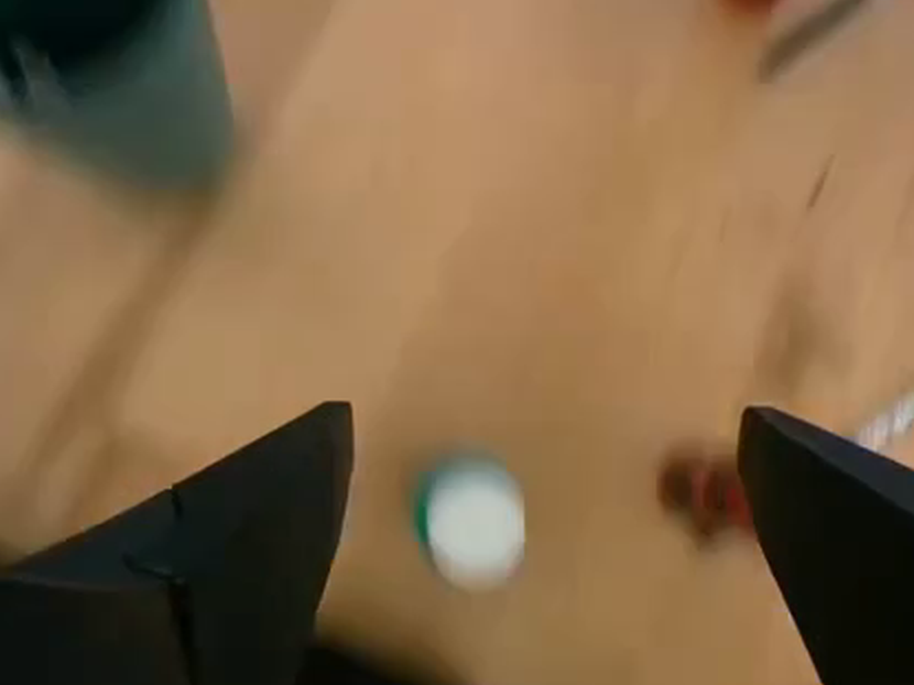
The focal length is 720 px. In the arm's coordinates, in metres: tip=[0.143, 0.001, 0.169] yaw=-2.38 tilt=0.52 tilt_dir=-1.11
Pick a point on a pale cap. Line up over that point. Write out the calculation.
Pale cap: at (472, 520)
Where the gripper would land: (431, 422)
Offset right in the picture: about 0.001 m
Offset up in the picture: about -0.025 m
Picture right, in the arm's axes = (cos(yaw), sin(yaw)) = (cos(-2.38), sin(-2.38)) = (-0.724, -0.690)
Picture up, in the arm's axes = (-sin(yaw), cos(yaw)) = (0.690, -0.724)
Move = offset right * picture right + offset up * picture up = 0.001 * (-0.724, -0.690) + (-0.025) * (0.690, -0.724) = (-0.018, 0.017) m
New position = tip + move = (0.143, 0.001) + (-0.018, 0.017) = (0.125, 0.018) m
Distance to move = sqrt((-0.018)^2 + 0.017^2) = 0.025 m
Already lined up (within 0.02 m)? 0.025 >= 0.02, so no
